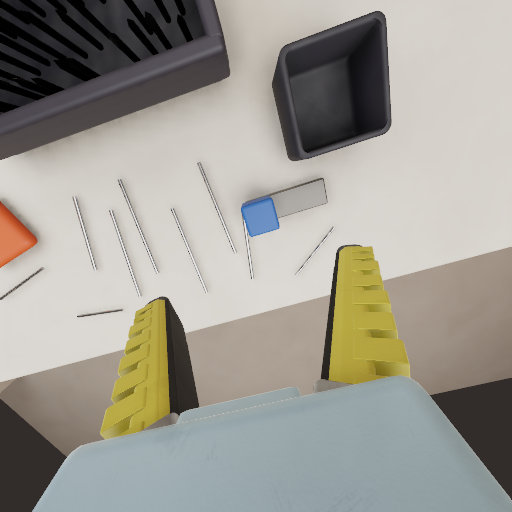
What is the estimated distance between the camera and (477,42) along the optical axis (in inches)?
12.09

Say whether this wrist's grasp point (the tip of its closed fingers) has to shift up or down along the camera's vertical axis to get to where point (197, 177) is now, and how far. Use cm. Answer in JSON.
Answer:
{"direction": "up", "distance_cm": 15.7}

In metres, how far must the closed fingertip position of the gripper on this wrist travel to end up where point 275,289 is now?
0.32

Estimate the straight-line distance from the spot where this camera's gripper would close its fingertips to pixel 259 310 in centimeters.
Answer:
34.8

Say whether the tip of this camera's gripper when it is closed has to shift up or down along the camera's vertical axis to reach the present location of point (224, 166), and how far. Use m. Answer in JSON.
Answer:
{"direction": "up", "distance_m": 0.173}

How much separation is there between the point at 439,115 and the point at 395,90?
8.5 centimetres

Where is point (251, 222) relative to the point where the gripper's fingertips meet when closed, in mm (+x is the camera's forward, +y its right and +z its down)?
(184, -6, -73)

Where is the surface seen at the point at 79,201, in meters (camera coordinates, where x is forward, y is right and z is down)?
(0.376, -0.311, -0.096)

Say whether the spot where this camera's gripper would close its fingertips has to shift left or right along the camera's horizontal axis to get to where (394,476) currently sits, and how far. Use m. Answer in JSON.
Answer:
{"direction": "right", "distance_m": 0.021}

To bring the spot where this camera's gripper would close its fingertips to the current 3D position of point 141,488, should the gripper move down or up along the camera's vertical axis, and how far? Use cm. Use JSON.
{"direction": "down", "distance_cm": 1.9}

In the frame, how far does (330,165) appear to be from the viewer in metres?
0.36

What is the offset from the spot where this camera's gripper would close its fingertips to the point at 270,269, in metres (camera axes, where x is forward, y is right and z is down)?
(0.296, 0.030, 0.005)

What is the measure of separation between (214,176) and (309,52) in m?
0.20

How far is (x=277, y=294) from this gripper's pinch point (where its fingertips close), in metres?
0.33

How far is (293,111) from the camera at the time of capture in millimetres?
257

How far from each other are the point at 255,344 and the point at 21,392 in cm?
178.9

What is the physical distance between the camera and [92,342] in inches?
19.47

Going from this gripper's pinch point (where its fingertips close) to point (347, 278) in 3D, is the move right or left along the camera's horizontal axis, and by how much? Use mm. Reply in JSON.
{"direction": "right", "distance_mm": 42}

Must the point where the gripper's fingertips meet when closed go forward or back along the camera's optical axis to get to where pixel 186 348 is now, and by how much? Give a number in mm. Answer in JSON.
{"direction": "back", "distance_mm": 19}

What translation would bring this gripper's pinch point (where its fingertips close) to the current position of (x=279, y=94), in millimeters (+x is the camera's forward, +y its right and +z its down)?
(144, 32, -236)
